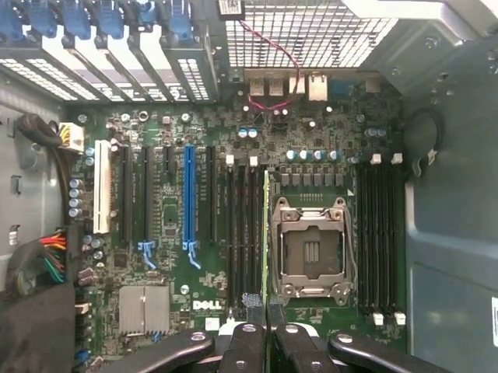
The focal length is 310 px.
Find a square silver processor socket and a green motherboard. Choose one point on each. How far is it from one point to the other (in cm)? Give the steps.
Square silver processor socket: at (311, 248), depth ≈ 29.0 cm
Green motherboard: at (168, 206), depth ≈ 29.2 cm
Gap across the image ≈ 14.2 cm
Depth gap = 29.2 - 29.0 = 0.2 cm
Total distance = sqrt(gap across the image^2 + depth gap^2) = sqrt(14.2^2 + 0.2^2) = 14.2 cm
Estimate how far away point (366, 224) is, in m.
0.293
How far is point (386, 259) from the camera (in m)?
0.290
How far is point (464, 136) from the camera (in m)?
0.217
